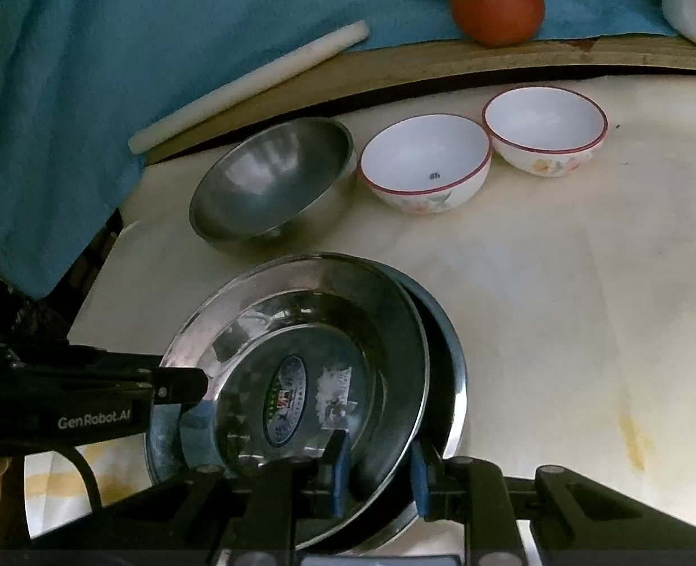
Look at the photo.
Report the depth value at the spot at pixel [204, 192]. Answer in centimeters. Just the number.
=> 26.4
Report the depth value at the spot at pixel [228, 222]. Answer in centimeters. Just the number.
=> 26.2
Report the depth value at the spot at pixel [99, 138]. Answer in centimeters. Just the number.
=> 29.3
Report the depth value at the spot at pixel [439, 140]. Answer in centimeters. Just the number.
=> 27.9
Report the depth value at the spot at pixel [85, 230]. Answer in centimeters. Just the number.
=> 31.0
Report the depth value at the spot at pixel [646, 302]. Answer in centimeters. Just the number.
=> 17.4
